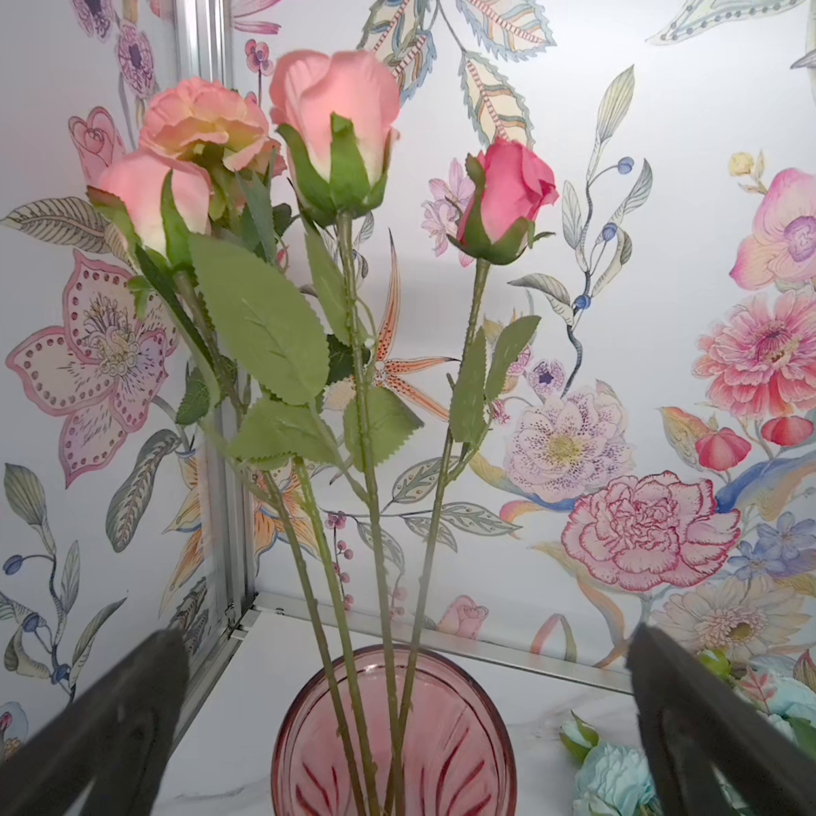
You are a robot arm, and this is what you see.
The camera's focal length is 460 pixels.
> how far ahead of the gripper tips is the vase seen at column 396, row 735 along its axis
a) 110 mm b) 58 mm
b
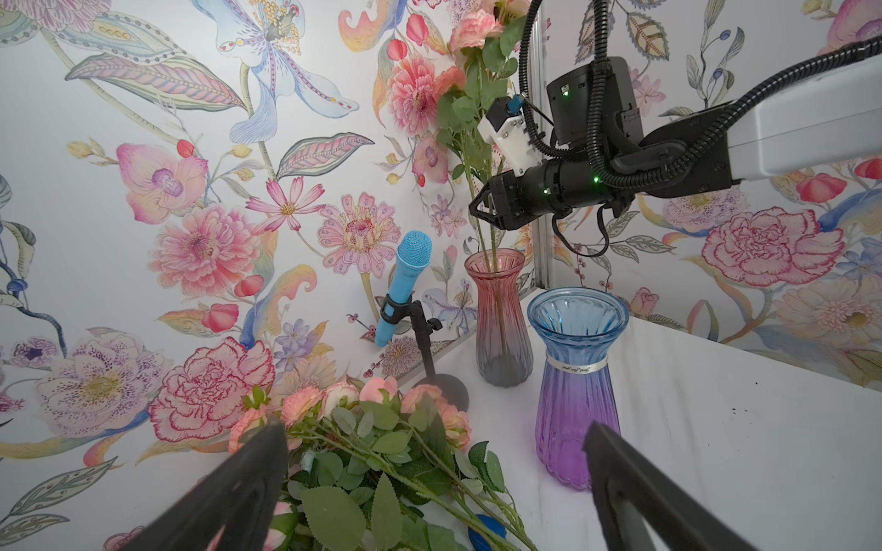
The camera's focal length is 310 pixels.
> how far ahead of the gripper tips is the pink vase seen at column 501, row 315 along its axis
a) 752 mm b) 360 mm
b
